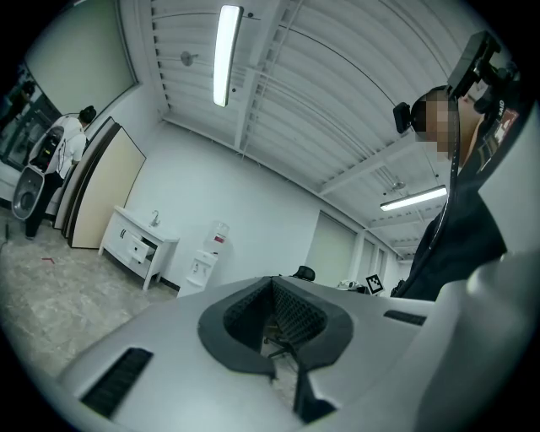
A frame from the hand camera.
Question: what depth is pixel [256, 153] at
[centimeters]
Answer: 227 centimeters from the camera.

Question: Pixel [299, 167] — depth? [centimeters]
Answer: Somewhere near 238 centimeters.

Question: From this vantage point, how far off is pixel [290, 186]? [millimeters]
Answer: About 2611 millimeters from the camera.

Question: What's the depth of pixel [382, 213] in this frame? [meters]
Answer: Somewhere near 2.48 meters.

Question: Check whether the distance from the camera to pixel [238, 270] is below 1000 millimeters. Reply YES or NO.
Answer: NO

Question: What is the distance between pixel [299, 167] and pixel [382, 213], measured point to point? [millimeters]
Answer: About 2343 millimeters.

